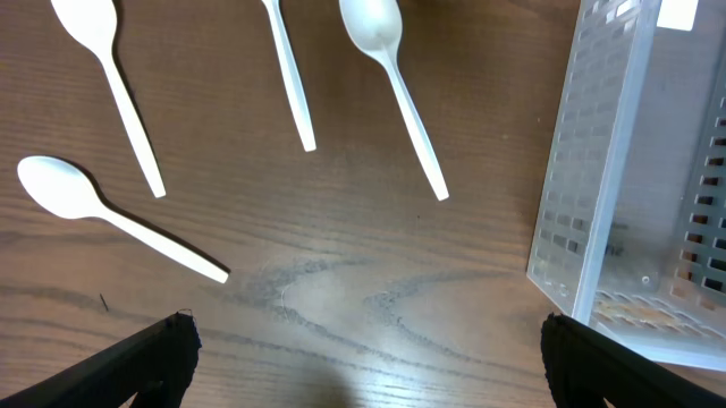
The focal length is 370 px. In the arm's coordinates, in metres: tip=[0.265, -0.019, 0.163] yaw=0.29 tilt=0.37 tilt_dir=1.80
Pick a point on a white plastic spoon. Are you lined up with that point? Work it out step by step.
White plastic spoon: pixel (57, 183)
Spot straight below the gripper: (358, 229)
Offset right in the picture: about -0.218 m
Offset up in the picture: about 0.033 m
Picture right, in the arm's axes = (cos(yaw), sin(yaw)) = (cos(0.29), sin(0.29)) = (0.958, 0.286)
Picture up, in the arm's axes = (-sin(yaw), cos(yaw)) = (-0.286, 0.958)
Move = offset right * picture right + offset up * picture up = -0.218 * (0.958, 0.286) + 0.033 * (-0.286, 0.958) = (-0.218, -0.031) m
New position = tip + move = (0.265, -0.019) + (-0.218, -0.031) = (0.047, -0.050) m
Distance to move = sqrt((-0.218)^2 + (-0.031)^2) = 0.220 m
Lined up (within 0.02 m)? 0.220 >= 0.02, so no
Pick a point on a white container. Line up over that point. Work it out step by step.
White container: pixel (626, 266)
Spot straight below the gripper: (358, 229)
Offset right in the picture: about 0.201 m
Offset up in the picture: about -0.027 m
Picture right, in the arm's axes = (cos(yaw), sin(yaw)) = (cos(0.29), sin(0.29)) = (0.958, 0.286)
Picture up, in the arm's axes = (-sin(yaw), cos(yaw)) = (-0.286, 0.958)
Move = offset right * picture right + offset up * picture up = 0.201 * (0.958, 0.286) + (-0.027) * (-0.286, 0.958) = (0.200, 0.032) m
New position = tip + move = (0.265, -0.019) + (0.200, 0.032) = (0.465, 0.013) m
Distance to move = sqrt(0.200^2 + 0.032^2) = 0.203 m
Already lined up (within 0.02 m)? 0.203 >= 0.02, so no
